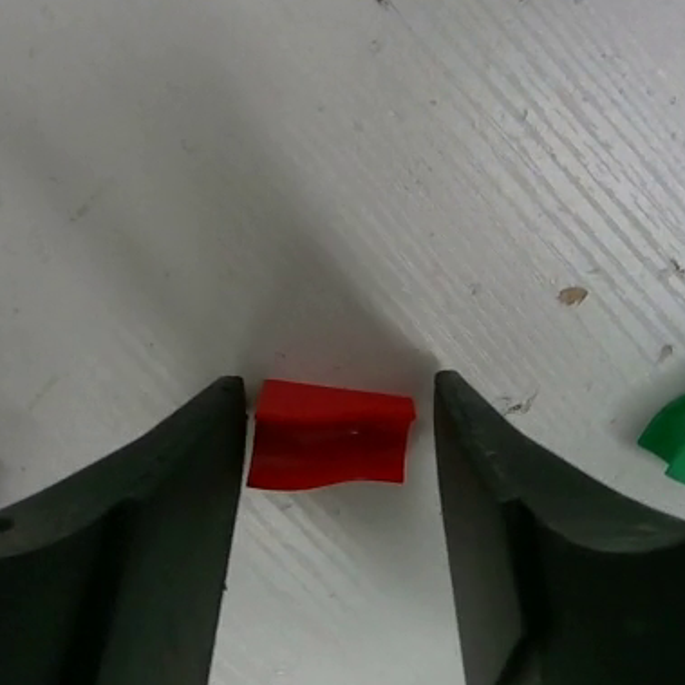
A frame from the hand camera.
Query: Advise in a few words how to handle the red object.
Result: Pinch gently by its short ends.
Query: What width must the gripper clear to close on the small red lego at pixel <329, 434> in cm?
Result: 2.0
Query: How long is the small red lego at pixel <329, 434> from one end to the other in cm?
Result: 3.2
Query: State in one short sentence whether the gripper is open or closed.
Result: The gripper is open.
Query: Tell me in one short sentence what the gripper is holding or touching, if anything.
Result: It does not appear to be holding anything yet, though a small red object sits between its fingers.
